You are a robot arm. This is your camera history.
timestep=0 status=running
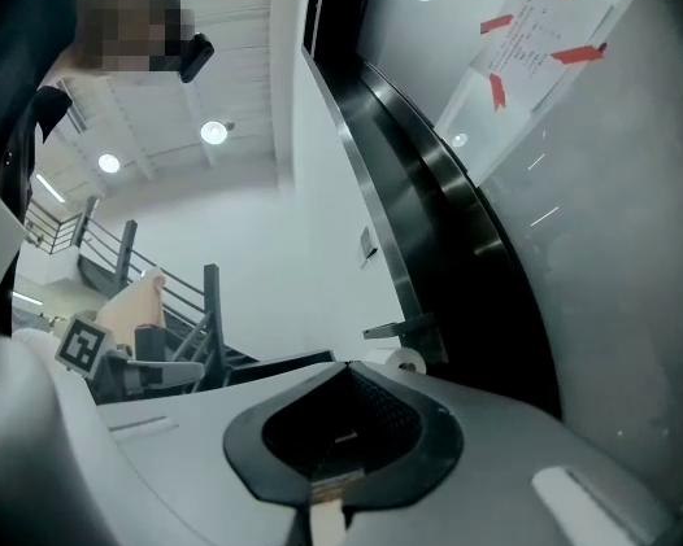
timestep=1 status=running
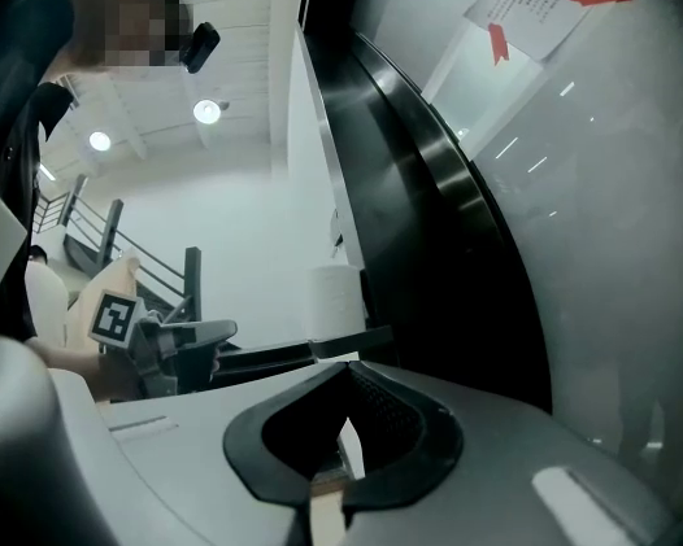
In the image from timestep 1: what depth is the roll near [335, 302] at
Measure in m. 0.27 metres
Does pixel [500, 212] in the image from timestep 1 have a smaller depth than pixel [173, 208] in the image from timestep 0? Yes
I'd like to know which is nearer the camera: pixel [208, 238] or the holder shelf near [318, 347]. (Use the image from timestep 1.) The holder shelf near [318, 347]
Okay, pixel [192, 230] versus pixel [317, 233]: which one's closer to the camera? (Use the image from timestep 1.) Pixel [317, 233]
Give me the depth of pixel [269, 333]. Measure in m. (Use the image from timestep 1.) 3.10 metres
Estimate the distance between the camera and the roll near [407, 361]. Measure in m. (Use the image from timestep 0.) 0.32 metres
